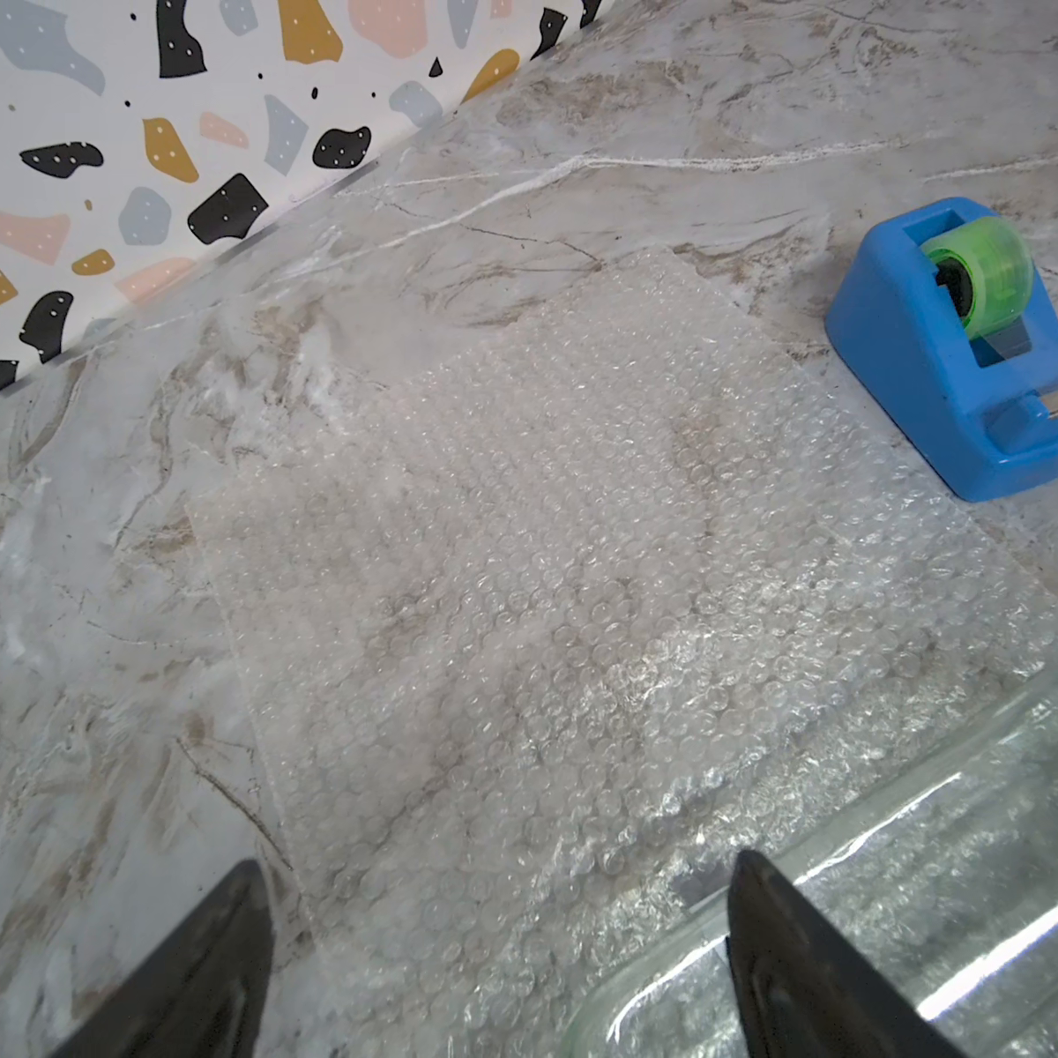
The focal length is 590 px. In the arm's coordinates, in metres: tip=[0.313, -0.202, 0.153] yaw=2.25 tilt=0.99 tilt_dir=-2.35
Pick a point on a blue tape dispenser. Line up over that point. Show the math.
Blue tape dispenser: pixel (947, 336)
Where the gripper would land: (565, 898)
Offset right in the picture ≈ 0.172 m
Offset up in the picture ≈ 0.186 m
Picture right, in the arm's axes = (cos(yaw), sin(yaw)) = (cos(2.25), sin(2.25)) = (-0.628, 0.778)
Picture up, in the arm's axes = (-sin(yaw), cos(yaw)) = (-0.778, -0.628)
Move = offset right * picture right + offset up * picture up = 0.172 * (-0.628, 0.778) + 0.186 * (-0.778, -0.628) = (-0.253, 0.017) m
Target = tip + move = (0.313, -0.202) + (-0.253, 0.017) = (0.060, -0.185) m
Length of the move = sqrt((-0.253)^2 + 0.017^2) = 0.254 m
Lined up before moving (within 0.02 m)? 0.254 >= 0.02, so no
